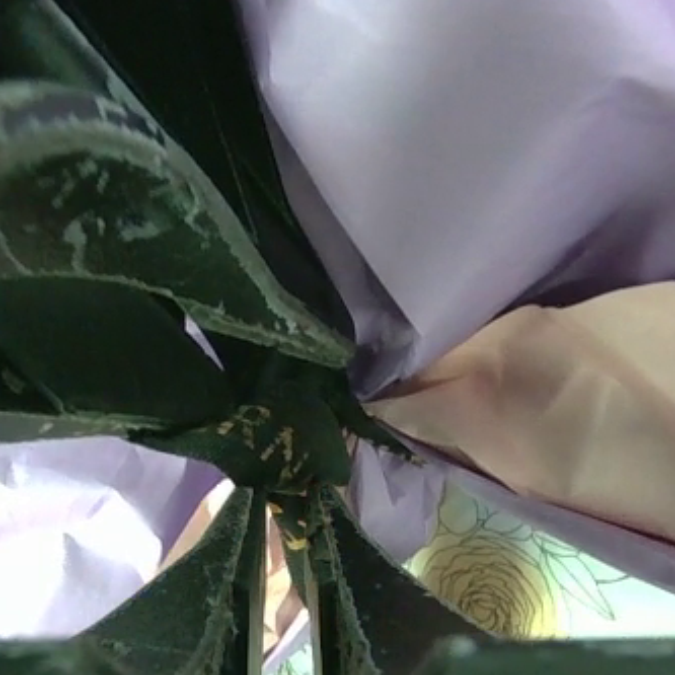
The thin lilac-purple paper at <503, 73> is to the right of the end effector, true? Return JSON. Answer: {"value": true}
